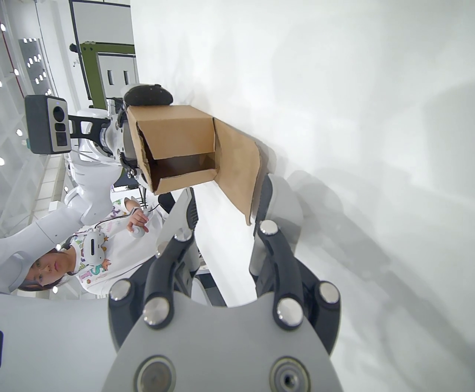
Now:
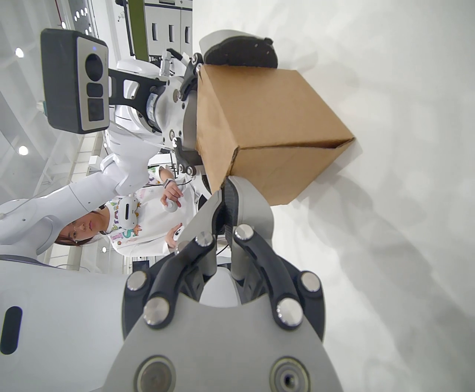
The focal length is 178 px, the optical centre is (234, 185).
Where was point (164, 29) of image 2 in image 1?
[119, 74]
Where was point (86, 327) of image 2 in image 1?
[62, 346]
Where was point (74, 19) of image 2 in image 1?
[27, 66]
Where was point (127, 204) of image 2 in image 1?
[92, 239]
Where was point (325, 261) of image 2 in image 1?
[229, 225]
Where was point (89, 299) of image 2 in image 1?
[63, 321]
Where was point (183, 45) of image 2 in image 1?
hidden
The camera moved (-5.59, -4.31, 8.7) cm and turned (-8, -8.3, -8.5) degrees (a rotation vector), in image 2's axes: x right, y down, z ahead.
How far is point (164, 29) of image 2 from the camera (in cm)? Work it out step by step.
In image 1: (119, 74)
Lens distortion: too large to triangulate
Depth by eye ≈ 111.3 cm
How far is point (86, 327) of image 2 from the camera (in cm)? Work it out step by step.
In image 1: (62, 346)
Lens distortion: too large to triangulate
Depth by eye ≈ 29.1 cm
